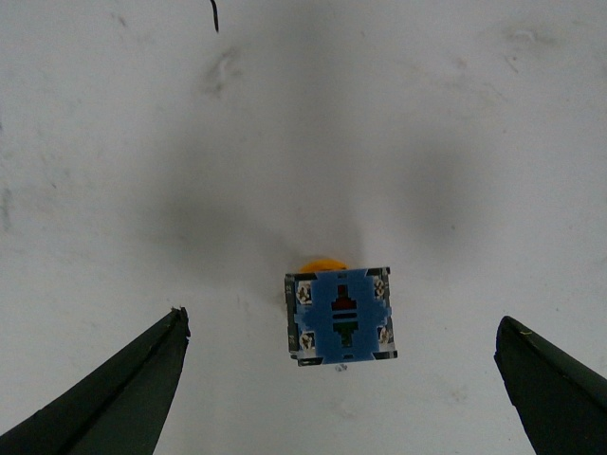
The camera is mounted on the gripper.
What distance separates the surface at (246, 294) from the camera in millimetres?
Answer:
197
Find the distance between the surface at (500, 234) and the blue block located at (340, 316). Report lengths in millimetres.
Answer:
127
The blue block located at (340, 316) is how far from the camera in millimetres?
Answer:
125
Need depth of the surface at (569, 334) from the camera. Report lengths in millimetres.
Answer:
201
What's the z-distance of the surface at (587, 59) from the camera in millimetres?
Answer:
217
